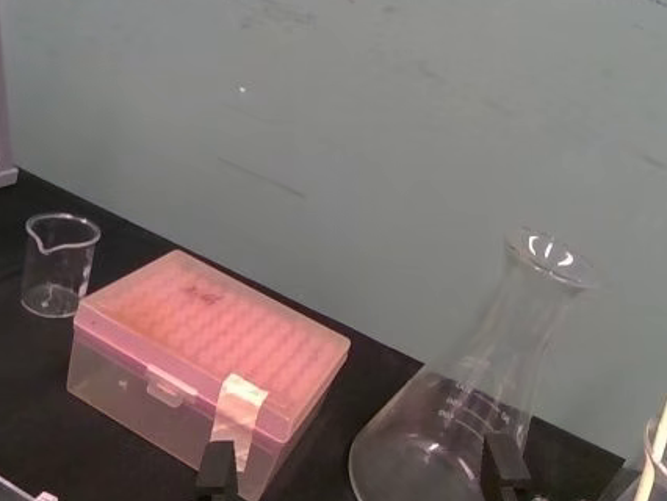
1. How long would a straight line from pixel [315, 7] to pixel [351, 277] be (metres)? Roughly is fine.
0.30 metres
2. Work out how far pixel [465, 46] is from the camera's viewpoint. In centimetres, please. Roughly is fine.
60 centimetres
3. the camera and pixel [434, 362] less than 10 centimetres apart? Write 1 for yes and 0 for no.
0
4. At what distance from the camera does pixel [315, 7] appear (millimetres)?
630 millimetres
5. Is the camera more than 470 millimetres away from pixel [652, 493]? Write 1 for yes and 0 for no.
0
